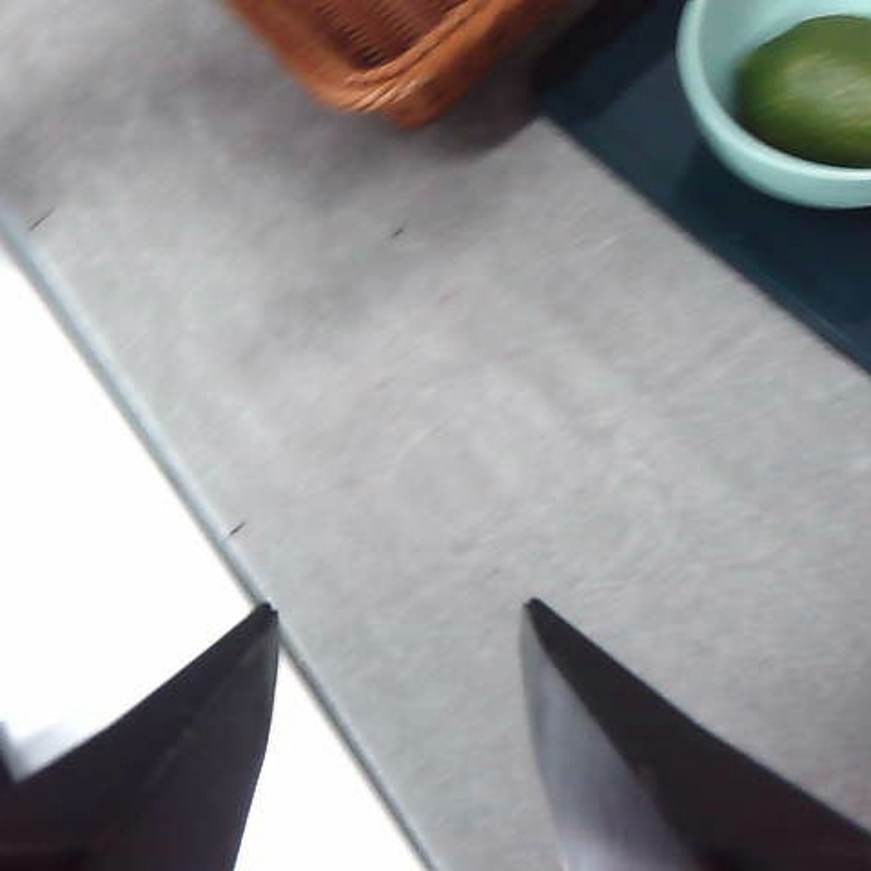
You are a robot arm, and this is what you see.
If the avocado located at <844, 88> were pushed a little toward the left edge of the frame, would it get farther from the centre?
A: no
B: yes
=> A
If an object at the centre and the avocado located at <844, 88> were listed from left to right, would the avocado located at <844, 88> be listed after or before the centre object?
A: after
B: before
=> A
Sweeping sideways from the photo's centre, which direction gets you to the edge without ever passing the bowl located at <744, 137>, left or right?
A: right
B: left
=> B
